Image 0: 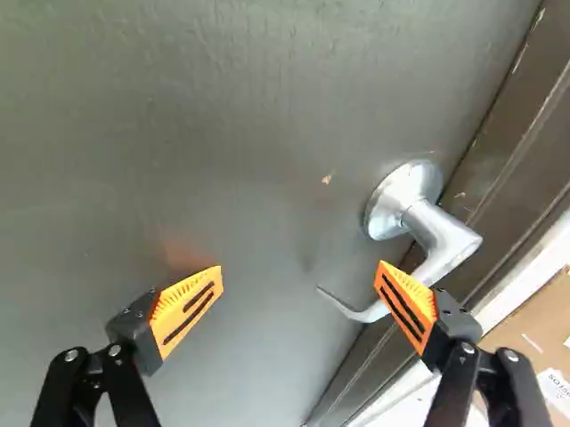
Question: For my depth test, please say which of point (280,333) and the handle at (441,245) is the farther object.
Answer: point (280,333)

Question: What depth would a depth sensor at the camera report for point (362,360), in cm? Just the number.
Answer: 40.8

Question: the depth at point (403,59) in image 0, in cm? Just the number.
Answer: 12.6

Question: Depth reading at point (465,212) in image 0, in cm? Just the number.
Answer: 21.2

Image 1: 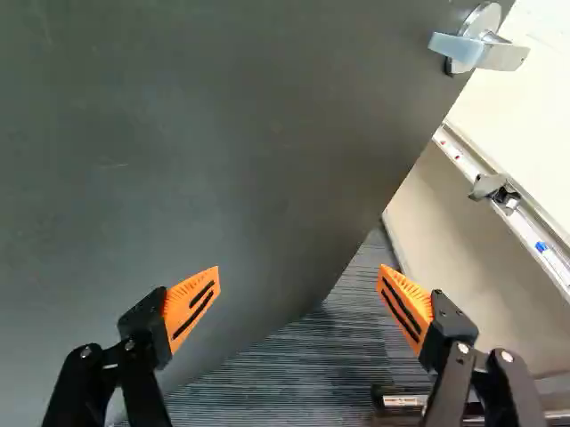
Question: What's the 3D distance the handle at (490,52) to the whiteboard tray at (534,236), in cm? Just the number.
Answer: 59.1

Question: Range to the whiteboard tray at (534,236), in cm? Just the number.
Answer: 54.4

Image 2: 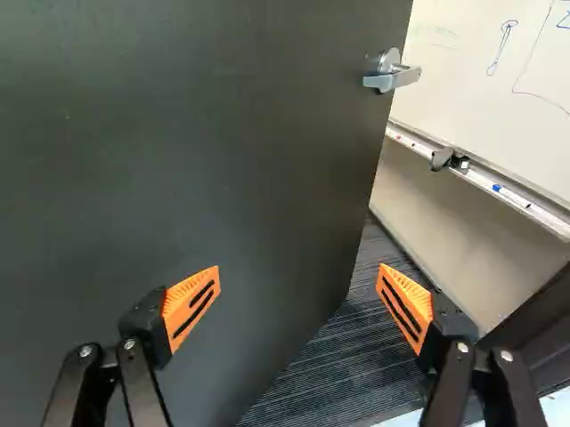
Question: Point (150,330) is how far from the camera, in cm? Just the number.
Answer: 10.9

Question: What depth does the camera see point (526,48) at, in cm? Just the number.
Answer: 54.9

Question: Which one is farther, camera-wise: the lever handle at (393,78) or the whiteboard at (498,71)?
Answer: whiteboard

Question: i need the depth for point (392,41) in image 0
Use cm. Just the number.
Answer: 11.8

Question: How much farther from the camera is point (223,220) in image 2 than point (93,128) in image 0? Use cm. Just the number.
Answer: 23.1

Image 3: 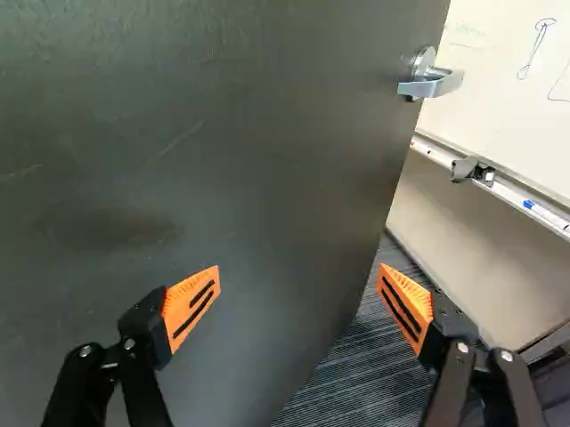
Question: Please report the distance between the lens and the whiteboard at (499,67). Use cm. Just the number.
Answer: 63.1

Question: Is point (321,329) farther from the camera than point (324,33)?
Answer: Yep.

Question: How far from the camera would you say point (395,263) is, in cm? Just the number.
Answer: 129.0

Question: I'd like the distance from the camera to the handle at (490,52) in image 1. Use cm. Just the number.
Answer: 20.4

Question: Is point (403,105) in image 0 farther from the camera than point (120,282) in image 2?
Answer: Nope.

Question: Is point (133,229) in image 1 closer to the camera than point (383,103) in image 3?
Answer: Yep.

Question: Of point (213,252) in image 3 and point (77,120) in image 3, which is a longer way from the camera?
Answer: point (213,252) in image 3

